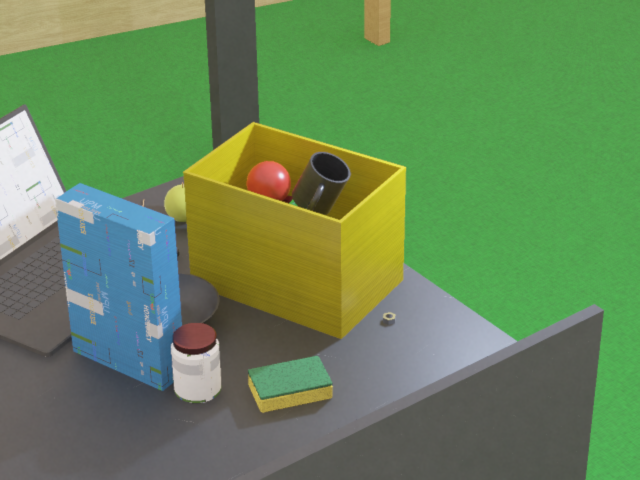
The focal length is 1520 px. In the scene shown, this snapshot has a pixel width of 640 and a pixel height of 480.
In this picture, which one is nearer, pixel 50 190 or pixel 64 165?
pixel 50 190

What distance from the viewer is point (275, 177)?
251.9cm

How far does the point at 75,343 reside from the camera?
7.913ft

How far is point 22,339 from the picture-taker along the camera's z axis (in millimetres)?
2434

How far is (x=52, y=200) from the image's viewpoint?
2720 millimetres

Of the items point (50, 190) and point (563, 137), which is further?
point (563, 137)

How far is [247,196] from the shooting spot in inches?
94.90

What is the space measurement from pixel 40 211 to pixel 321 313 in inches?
22.94

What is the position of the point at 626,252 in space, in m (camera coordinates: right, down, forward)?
(0.760, 0.031, 3.776)

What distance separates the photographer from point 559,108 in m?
4.427

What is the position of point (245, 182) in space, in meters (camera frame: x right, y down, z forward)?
(-0.129, -0.099, 2.631)

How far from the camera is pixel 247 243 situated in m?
2.460

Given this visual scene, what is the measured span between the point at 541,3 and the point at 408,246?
5.157 ft

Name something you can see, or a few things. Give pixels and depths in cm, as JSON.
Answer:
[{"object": "box", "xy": [120, 283], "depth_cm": 227.5}, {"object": "sponge", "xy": [290, 384], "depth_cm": 229.8}]

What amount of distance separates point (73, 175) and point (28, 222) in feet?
4.830

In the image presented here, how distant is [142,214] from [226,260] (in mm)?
303

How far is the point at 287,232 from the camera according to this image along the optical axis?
7.872 feet

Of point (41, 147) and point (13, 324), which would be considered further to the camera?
point (41, 147)
